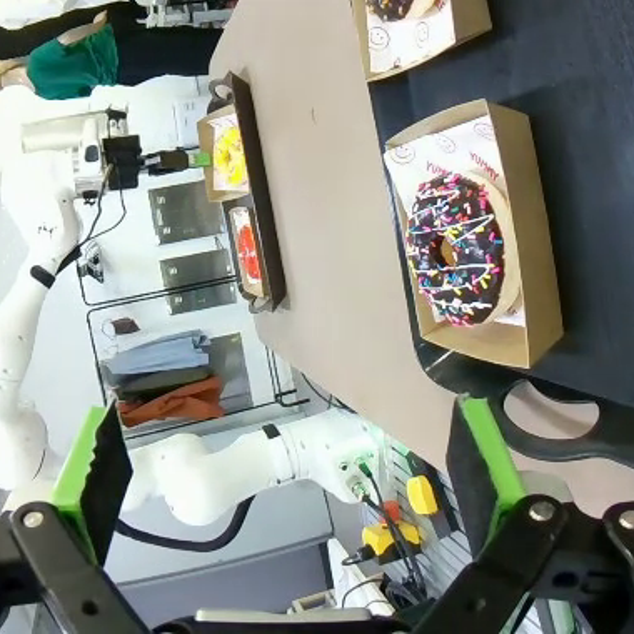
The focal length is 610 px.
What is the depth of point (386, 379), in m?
0.593
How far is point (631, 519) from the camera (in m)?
0.084
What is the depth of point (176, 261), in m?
4.608
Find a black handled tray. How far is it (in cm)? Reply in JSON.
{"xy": [589, 50], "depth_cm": 25.2}
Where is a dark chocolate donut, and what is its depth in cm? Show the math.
Position in the image: (456, 249)
Edge pixels: (456, 176), (456, 324)
Size in pixels = 324 - 176 = 148 px
True size: about 8.9 cm
Distance = focal length * true size / size in pixels = 610 * 8.9 / 148 = 36.7 cm
